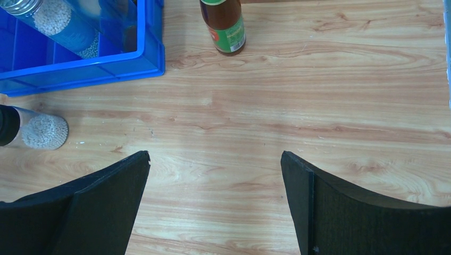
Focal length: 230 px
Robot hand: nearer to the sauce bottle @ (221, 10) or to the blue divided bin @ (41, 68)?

the sauce bottle

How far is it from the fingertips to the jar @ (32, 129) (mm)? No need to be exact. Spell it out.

three hundred sixty-three millimetres

